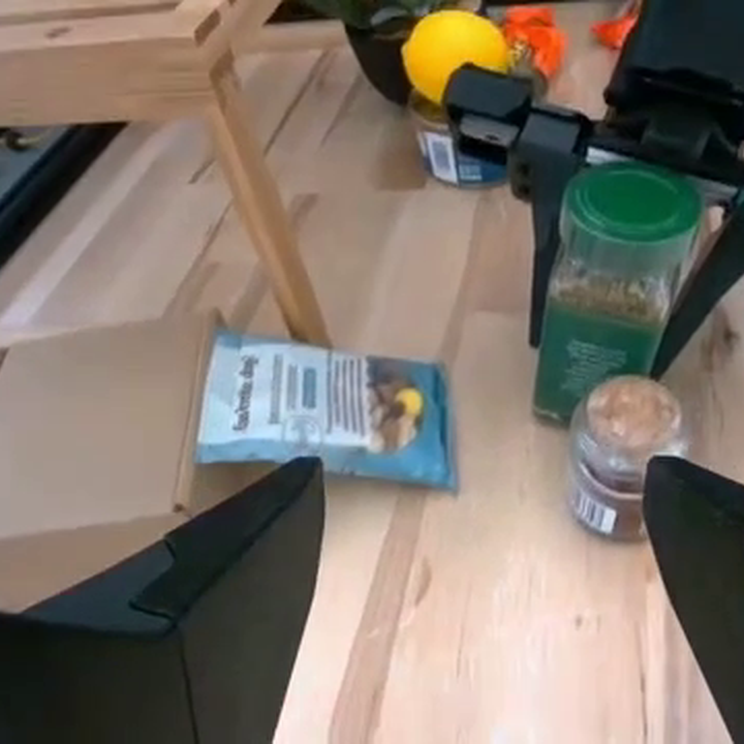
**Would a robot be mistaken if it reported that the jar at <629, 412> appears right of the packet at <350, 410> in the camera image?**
No.

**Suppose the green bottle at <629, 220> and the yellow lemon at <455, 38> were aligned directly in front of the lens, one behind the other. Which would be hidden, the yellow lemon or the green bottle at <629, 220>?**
The yellow lemon.

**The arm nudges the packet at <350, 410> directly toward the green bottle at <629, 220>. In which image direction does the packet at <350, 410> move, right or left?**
Right.

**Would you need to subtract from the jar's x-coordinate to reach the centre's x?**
Yes.

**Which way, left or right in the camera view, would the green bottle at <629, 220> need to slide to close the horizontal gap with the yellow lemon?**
Left.

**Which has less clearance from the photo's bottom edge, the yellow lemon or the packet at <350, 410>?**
The packet.

